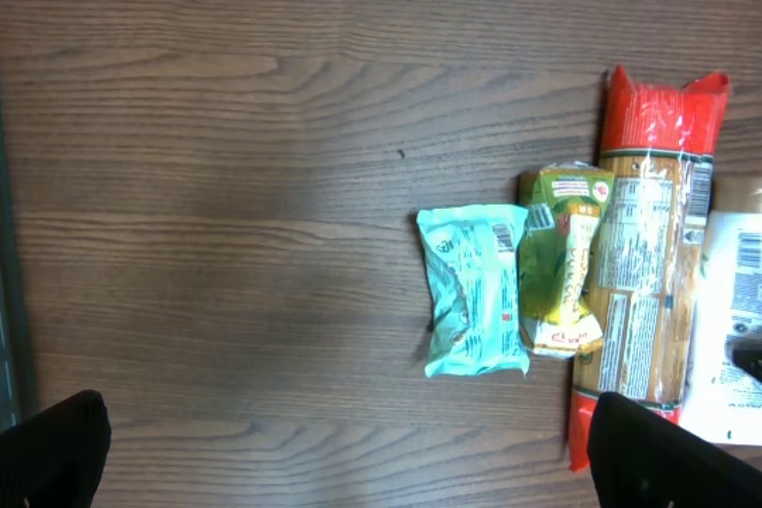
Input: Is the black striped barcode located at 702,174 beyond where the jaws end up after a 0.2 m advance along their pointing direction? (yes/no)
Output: yes
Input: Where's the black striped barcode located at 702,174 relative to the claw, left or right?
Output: right
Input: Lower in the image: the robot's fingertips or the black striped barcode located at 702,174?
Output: the robot's fingertips
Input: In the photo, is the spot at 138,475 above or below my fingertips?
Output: below
